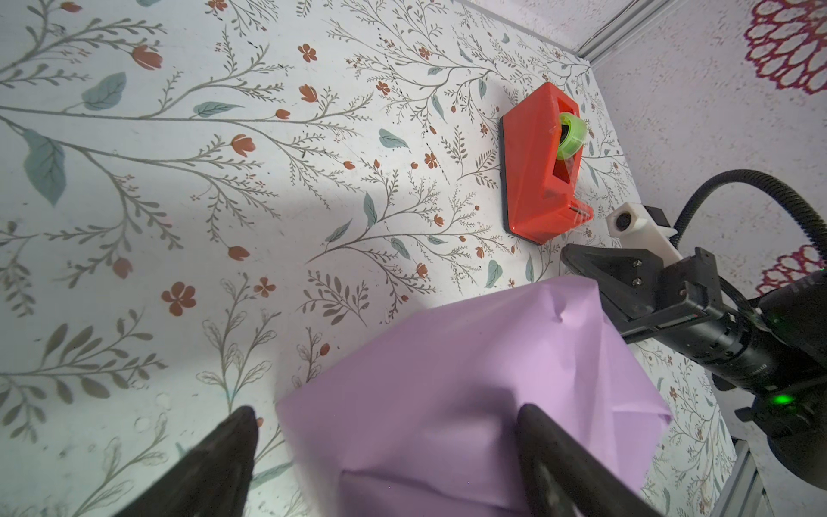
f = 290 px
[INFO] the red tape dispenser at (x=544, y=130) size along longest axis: 0.158 m
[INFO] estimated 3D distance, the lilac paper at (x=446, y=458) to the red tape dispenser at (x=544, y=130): 0.325 m
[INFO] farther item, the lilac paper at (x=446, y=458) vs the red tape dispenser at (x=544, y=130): the red tape dispenser
